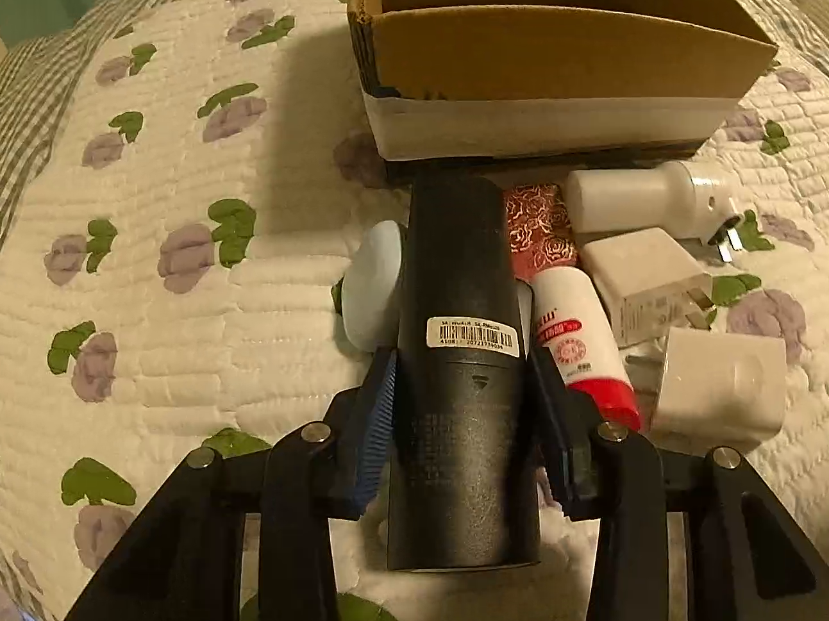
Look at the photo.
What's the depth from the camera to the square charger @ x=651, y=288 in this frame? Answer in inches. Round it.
Approximately 6 inches.
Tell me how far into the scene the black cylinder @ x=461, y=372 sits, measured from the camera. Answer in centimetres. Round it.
10 centimetres.
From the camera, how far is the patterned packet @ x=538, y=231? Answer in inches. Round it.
Roughly 8 inches.
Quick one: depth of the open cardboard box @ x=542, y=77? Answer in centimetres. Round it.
15 centimetres, roughly.
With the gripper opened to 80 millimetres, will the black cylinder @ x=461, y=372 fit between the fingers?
yes
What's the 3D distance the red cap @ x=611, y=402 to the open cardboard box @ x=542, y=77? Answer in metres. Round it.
I get 0.12 metres.
